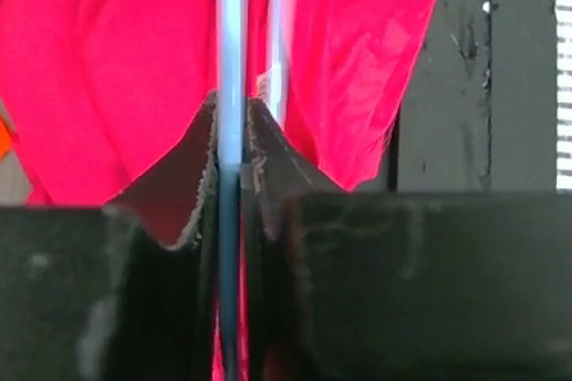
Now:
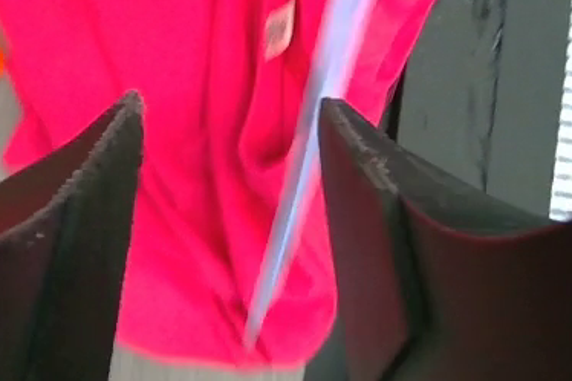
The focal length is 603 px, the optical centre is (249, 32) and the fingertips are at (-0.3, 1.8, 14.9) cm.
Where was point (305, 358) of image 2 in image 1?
out of view
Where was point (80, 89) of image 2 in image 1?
[83, 158]
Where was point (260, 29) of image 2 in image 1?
[252, 87]
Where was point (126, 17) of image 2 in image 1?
[122, 86]
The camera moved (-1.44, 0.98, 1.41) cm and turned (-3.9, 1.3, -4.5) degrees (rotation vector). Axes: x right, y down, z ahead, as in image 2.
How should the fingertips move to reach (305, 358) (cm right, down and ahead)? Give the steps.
Same point in image 1: out of view, so can't triangulate
Depth ≈ 32.8 cm
Right of the camera ≈ 3.1 cm
Down from the camera ≈ 17.9 cm
Offset = (right, down, depth) − fingertips = (3.1, 17.9, 32.8) − (-0.3, 1.8, 14.9) = (3.4, 16.1, 17.9) cm
Between the fingers? no
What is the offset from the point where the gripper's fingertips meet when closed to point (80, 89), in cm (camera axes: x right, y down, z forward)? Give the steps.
Same point in image 1: (83, 158)
Lens distortion: small
Corrected for the turn = (83, 158) rotated by (3.9, -1.3, 4.5) degrees = (62, 103)
Shift in x = 62 − 80 = -18 px
Pixels from centre = 62 − 249 = -187 px
Depth = (focal length × move right − pixels from centre × move ahead) ÷ shift = (603 × (-1.44) − (-187) × 1.41) ÷ (-18) = (-868.32 − (-263.67)) ÷ (-18) = -604.65 ÷ (-18) = 33.6 cm
Right of the camera = (x − centre x) × depth ÷ focal length = (80 − 249) × 33.6 ÷ 603 = -9.4 cm
Down from the camera = (y − centre y) × depth ÷ focal length = (89 − 32) × 33.6 ÷ 603 = 3.2 cm
Offset = (right, down, depth) − fingertips = (-9.4, 3.2, 33.6) − (-0.3, 1.8, 14.9) = (-9.1, 1.4, 18.7) cm
Between the fingers? no
